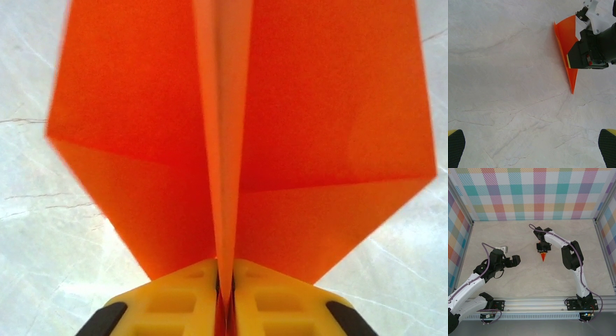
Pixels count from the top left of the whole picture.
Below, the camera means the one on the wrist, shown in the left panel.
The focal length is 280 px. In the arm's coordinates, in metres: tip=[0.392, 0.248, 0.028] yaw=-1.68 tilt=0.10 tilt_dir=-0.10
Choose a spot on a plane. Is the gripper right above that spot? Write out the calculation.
Plane: pixel (140, 105)
Where the gripper would land: (224, 253)
Offset right in the image ≈ -0.025 m
Offset up in the image ≈ 0.055 m
Image right, in the arm's axes = (cos(yaw), sin(yaw)) = (cos(-1.68), sin(-1.68)) = (-0.109, -0.994)
Image up, in the arm's axes = (-sin(yaw), cos(yaw)) = (0.994, -0.109)
Move = offset right × image right + offset up × image up = -0.025 × (-0.109, -0.994) + 0.055 × (0.994, -0.109) = (0.057, 0.019) m
New position = tip + move = (0.392, 0.248) + (0.057, 0.019) = (0.449, 0.267) m
Length of the move = √(0.057² + 0.019²) = 0.060 m
Lined up (within 0.02 m)? 0.060 ≥ 0.02, so no
